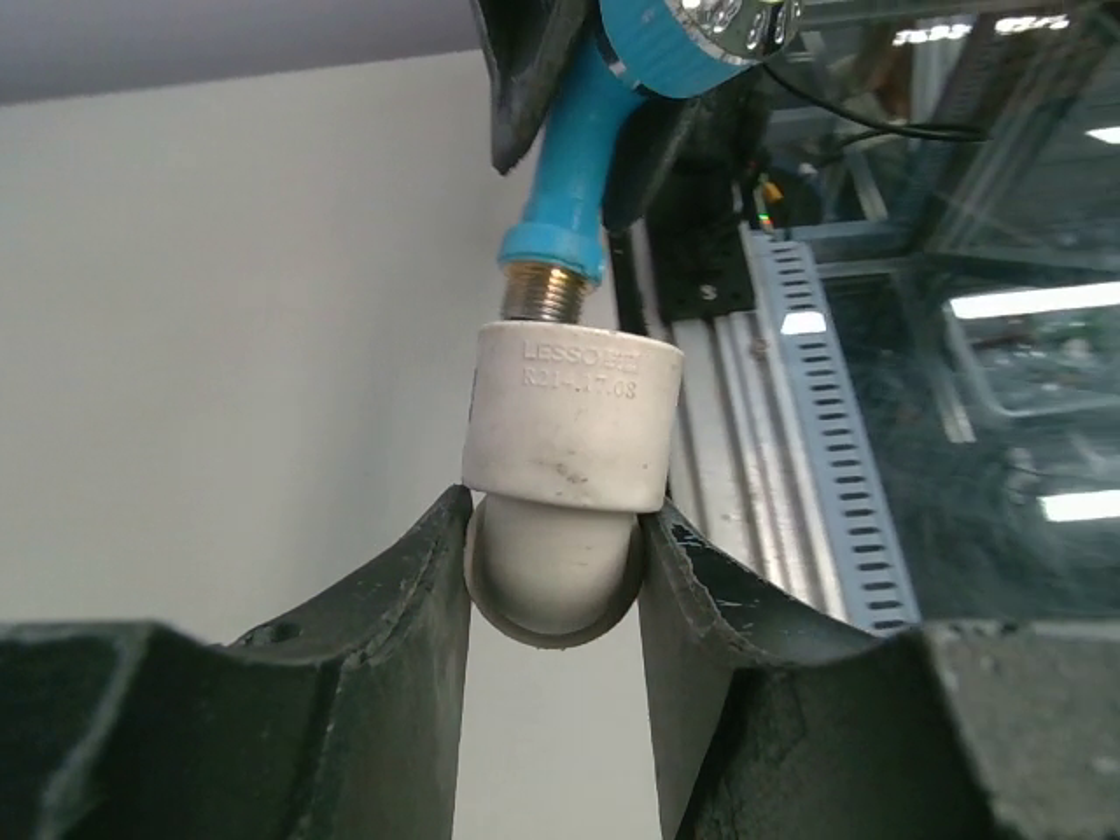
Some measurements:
Q1. how big is the fitting at (573,406) lengthwise
A1. 57 mm

Q2. What would you say the width of the fitting at (573,406) is?
A2. 35 mm

